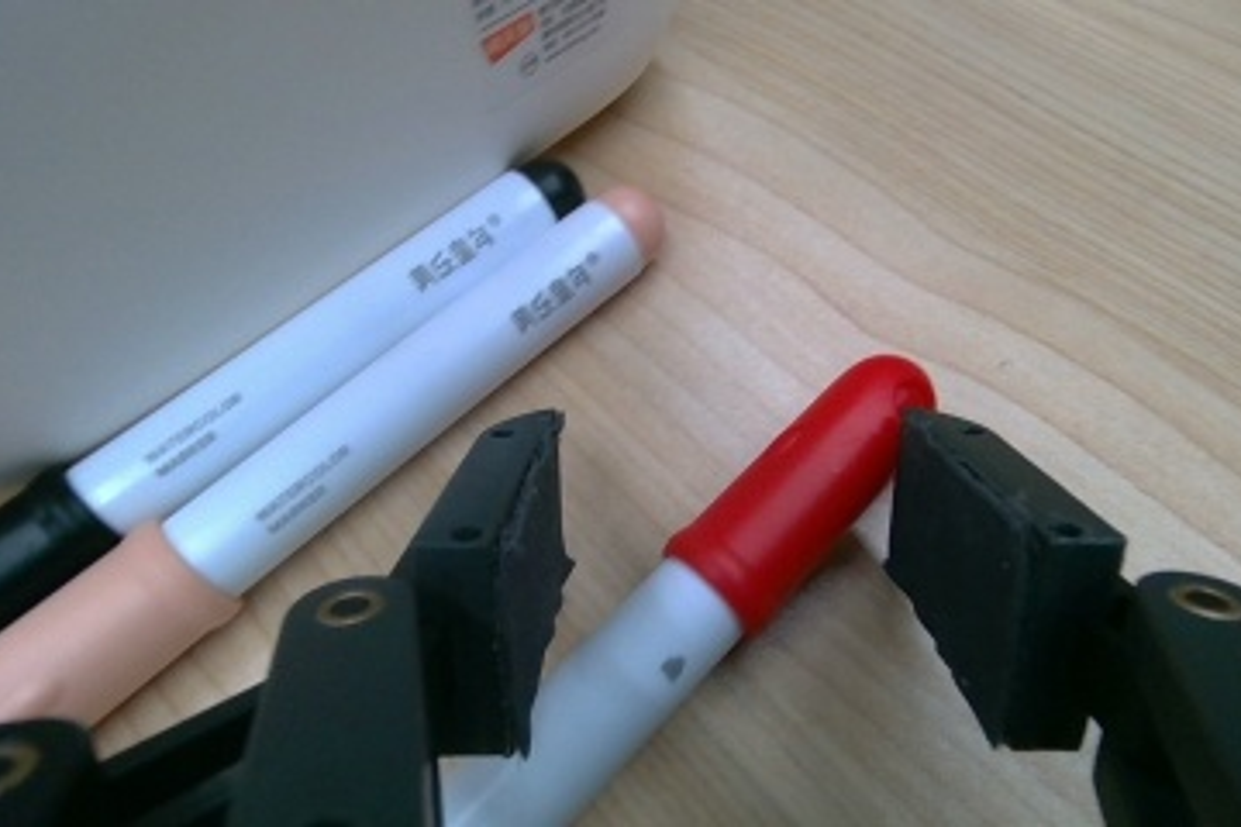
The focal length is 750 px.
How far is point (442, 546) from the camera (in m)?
0.065
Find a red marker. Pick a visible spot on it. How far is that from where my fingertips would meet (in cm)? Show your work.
Where the fingertips would meet: pixel (723, 457), depth ~ 11.2 cm
Red marker: pixel (798, 484), depth ~ 9.9 cm
Ahead = object depth - fingertip depth = 9.9 - 11.2 = -1.3 cm
Right of the fingertips ~ 0.9 cm
Down from the fingertips ~ 0.3 cm
Total distance = sqrt(ahead**2 + right**2 + down**2) = sqrt((-1.3)**2 + 0.9**2 + 0.3**2) = 1.6 cm
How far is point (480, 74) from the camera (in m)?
0.111
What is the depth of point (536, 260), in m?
0.120
